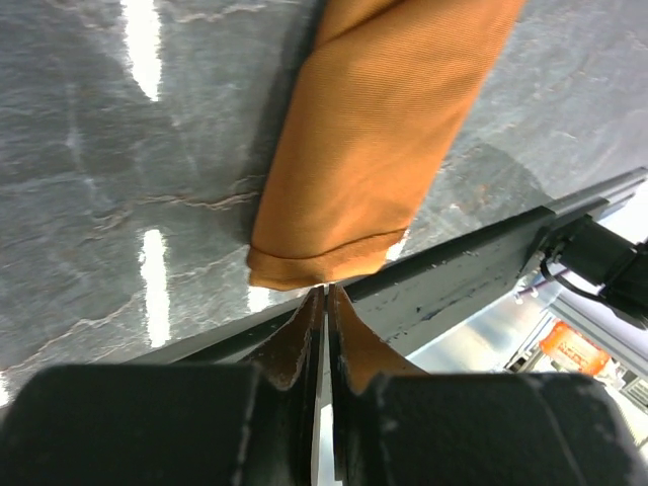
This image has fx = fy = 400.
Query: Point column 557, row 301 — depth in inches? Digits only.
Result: 31.9
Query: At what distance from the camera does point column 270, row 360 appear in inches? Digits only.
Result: 3.1
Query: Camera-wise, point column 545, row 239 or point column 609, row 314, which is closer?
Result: point column 545, row 239
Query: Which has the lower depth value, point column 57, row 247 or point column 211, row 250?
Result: point column 57, row 247
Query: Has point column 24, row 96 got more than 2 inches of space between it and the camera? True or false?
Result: true
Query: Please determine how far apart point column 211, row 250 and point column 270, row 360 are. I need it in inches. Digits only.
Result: 2.9
